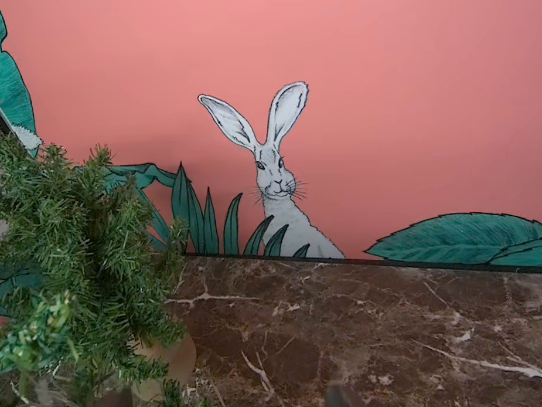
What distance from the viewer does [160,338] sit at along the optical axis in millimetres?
453

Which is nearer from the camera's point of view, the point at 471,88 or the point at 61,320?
the point at 61,320

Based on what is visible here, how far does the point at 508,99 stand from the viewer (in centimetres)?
47.4

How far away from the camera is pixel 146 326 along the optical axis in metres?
0.45

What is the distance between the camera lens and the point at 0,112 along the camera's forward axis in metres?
0.71

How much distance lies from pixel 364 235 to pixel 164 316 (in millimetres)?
342

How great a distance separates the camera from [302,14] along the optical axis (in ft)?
1.56

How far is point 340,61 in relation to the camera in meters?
0.50

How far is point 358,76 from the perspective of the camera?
19.80 inches

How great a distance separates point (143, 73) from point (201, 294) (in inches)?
14.06

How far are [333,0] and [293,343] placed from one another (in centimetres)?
41.6

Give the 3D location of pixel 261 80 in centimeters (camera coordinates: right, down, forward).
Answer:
(-1.6, -15.9, 53.9)

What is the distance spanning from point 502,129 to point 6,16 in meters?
0.73

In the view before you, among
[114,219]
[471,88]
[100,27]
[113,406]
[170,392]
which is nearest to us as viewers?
[113,406]

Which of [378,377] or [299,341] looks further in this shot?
[299,341]

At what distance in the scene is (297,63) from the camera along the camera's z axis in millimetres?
512

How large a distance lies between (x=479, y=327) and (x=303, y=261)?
255 mm

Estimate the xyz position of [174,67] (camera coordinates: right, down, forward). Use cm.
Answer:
(-14.4, -18.7, 56.2)

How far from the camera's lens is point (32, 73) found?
0.64 m

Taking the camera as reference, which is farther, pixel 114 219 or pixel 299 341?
pixel 299 341

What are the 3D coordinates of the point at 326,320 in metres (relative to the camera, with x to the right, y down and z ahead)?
(0.075, 0.154, 0.581)

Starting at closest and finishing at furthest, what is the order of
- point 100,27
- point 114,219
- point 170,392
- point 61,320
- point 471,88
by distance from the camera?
1. point 61,320
2. point 170,392
3. point 114,219
4. point 471,88
5. point 100,27

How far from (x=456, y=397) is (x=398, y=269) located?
0.18 m
